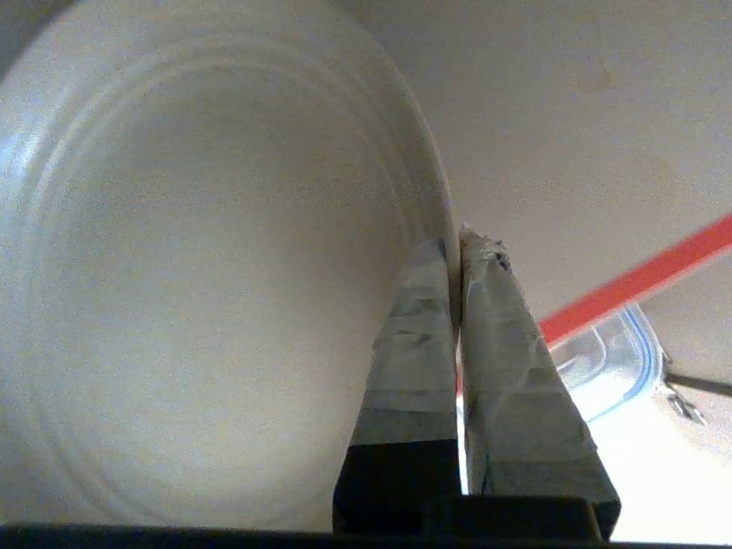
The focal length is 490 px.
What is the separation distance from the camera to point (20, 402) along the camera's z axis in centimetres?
20.1

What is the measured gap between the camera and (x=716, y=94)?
0.543ft

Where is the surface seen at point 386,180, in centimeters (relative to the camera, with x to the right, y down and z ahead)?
(0.8, -3.4, 17.7)

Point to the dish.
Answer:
[175,268]

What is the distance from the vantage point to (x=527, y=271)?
17.4 centimetres

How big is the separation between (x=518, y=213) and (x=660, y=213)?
5.0 cm

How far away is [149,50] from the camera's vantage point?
0.663 ft

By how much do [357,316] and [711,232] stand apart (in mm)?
128

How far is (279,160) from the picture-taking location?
0.661ft

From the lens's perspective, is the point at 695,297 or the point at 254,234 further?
the point at 695,297

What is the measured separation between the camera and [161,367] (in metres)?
0.204

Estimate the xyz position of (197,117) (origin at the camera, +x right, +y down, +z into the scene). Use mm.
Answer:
(-68, -64, 210)

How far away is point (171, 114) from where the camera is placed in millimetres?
211

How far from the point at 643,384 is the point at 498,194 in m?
0.236

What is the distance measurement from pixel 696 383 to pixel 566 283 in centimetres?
30.7

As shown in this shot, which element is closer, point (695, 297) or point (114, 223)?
point (114, 223)

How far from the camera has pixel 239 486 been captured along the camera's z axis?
191 mm

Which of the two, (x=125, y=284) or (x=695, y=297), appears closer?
(x=125, y=284)
